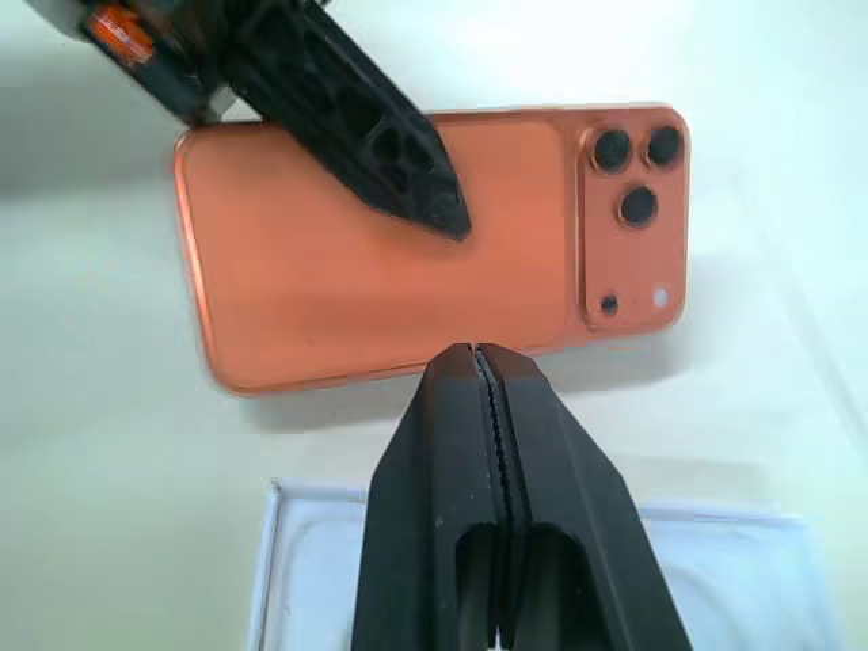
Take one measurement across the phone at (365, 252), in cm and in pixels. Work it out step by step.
Real size ≈ 16.0 cm
Edges: (188, 261), (685, 237)
Apparent size = √((685 − 188)² + (261 − 237)²) = 498 px
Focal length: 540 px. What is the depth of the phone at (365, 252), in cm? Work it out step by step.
Distance = focal length × real size / apparent size = 540 × 16.0 / 498 = 17.3 cm
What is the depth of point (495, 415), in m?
0.07
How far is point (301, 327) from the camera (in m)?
0.15
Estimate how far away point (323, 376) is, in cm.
16.0
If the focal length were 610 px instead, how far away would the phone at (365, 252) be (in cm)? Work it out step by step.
Distance = focal length × real size / apparent size = 610 × 16.0 / 498 = 19.6 cm
